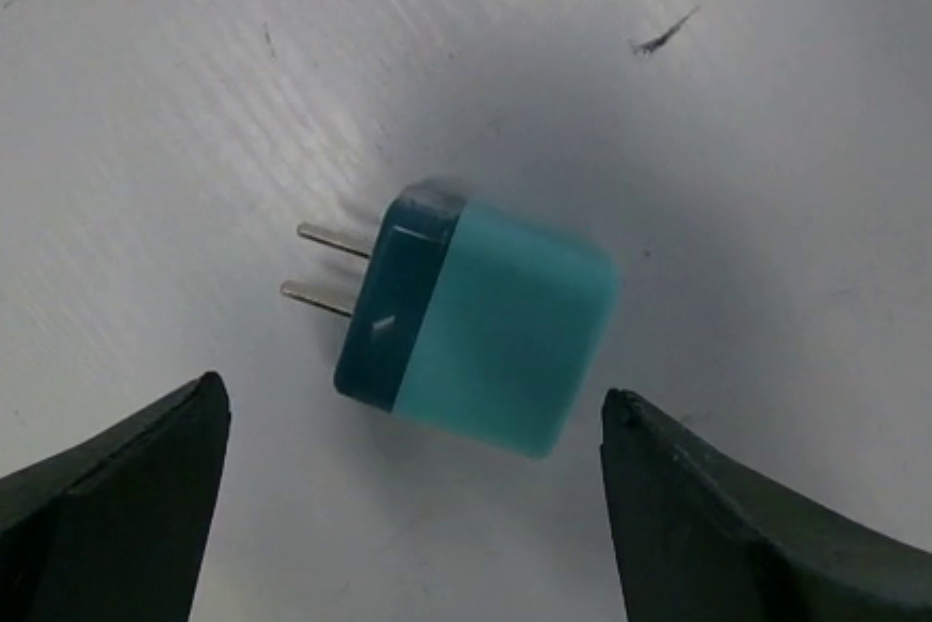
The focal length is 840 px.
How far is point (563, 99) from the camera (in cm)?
16.5
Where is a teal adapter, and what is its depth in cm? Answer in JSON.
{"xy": [479, 311], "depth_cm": 15.2}
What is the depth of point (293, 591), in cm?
20.6
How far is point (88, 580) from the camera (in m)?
0.093
